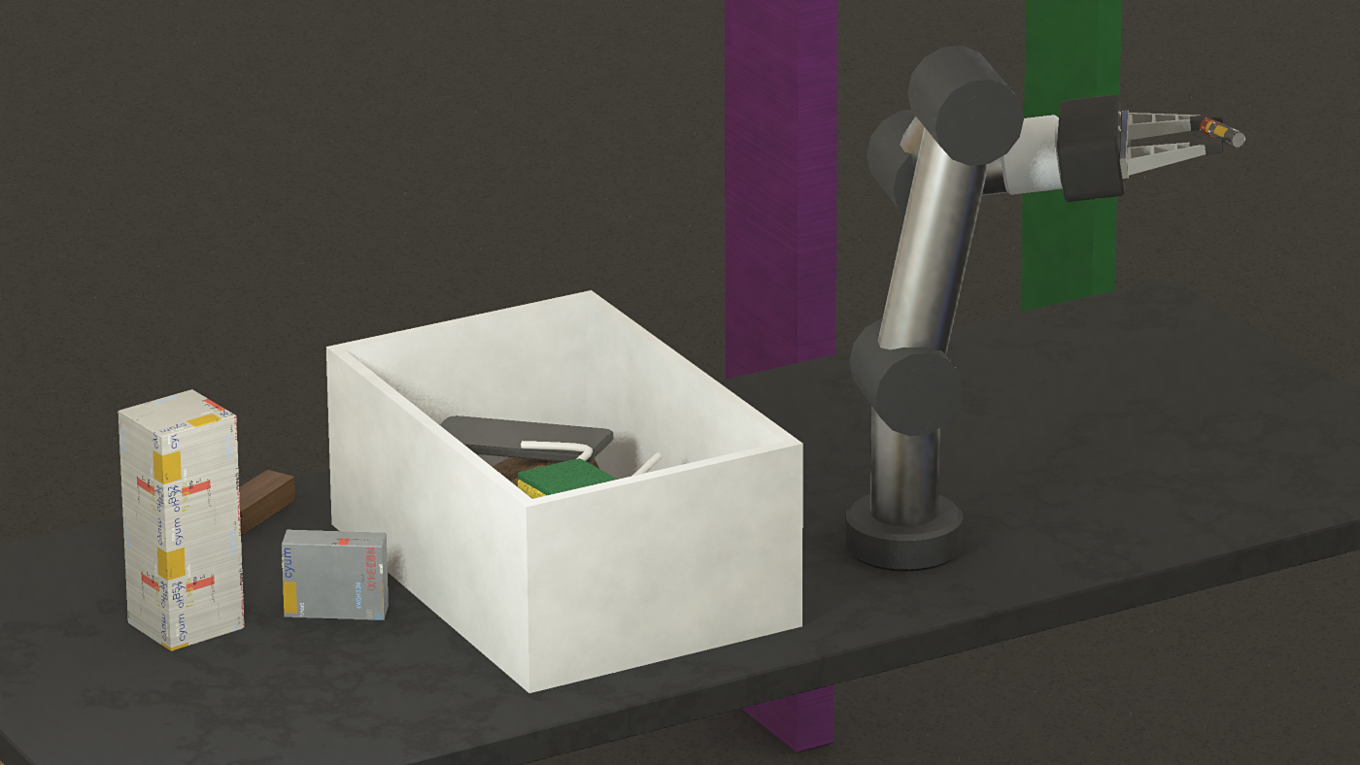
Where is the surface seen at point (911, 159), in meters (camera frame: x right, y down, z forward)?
(0.198, -0.191, 5.129)

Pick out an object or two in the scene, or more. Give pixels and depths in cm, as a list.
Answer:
- battery (1222, 132): 513.4 cm
- box (335, 575): 508.7 cm

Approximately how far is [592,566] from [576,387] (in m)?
0.41

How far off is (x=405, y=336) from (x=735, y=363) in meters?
1.52

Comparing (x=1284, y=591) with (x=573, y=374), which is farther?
(x=1284, y=591)

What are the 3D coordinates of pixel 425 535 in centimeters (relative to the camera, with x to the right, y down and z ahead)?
(-21.7, 13.0, 510.1)

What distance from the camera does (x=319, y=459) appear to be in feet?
24.71

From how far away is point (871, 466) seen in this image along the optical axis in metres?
5.19

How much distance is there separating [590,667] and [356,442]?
342 millimetres

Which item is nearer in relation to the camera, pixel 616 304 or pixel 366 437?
pixel 366 437

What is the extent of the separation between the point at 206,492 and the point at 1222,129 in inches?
36.28

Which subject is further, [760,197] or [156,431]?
[760,197]

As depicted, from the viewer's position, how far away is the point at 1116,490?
533.6 cm

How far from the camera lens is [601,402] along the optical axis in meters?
5.32

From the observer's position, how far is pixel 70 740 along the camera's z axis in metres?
4.90

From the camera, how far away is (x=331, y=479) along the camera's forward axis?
5259 mm

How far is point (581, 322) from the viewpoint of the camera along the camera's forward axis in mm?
5318

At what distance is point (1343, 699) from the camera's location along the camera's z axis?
6.90 metres
